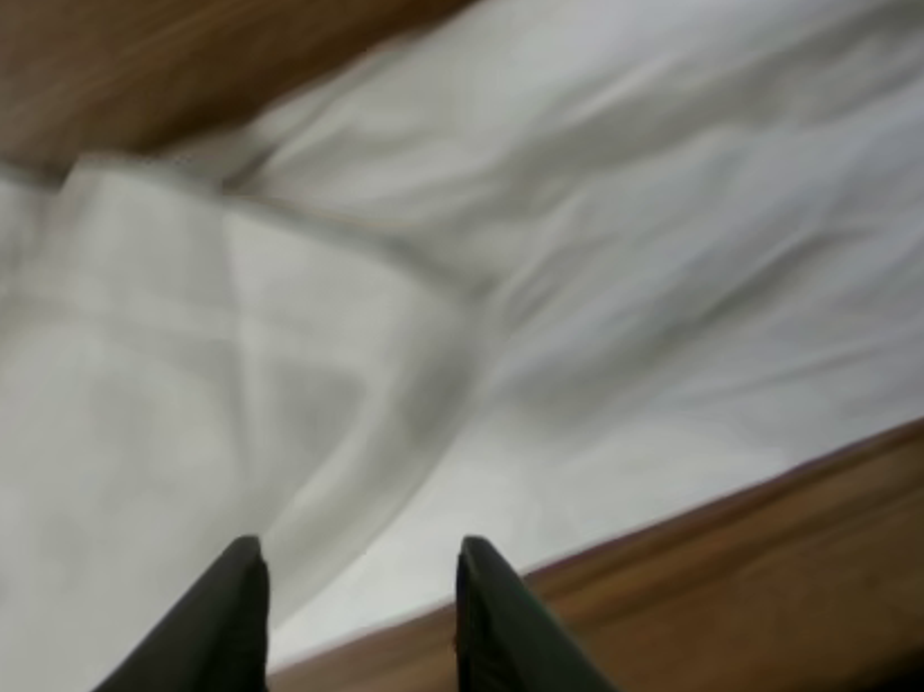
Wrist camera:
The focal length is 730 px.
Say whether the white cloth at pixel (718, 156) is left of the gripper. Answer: nope
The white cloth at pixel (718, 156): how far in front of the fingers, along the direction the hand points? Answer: 0.092 metres from the fingertips.
